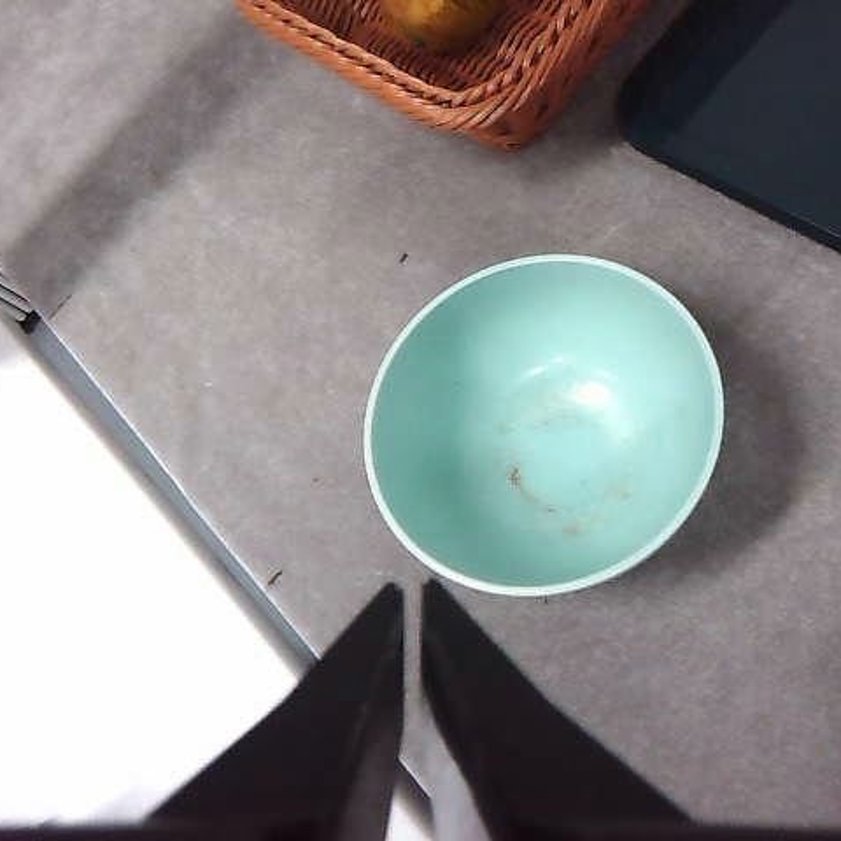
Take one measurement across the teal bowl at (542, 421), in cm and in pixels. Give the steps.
Real size ≈ 11.9 cm
Edges: (365, 425), (722, 425)
Size in pixels = 722 - 365 = 357 px
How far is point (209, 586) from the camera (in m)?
0.35
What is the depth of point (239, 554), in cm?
35.0
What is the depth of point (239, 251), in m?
0.41
